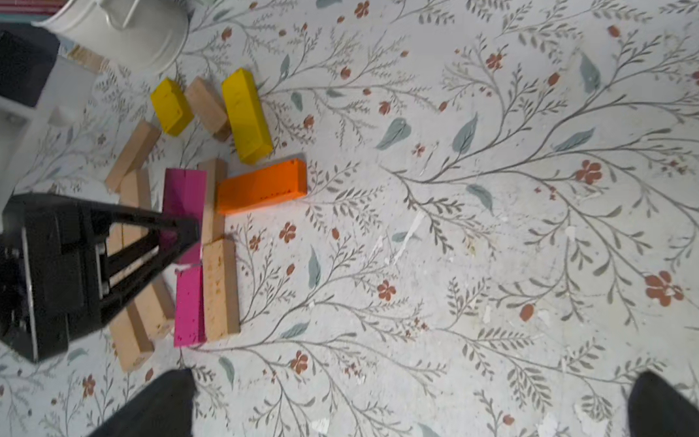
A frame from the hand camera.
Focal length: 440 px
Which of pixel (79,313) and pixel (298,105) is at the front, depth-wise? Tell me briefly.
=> Should be pixel (79,313).
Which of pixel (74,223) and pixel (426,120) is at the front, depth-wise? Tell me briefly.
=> Should be pixel (74,223).
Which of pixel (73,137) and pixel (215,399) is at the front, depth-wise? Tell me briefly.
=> Should be pixel (215,399).
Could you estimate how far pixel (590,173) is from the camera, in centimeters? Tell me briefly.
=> About 27.1 cm from the camera.
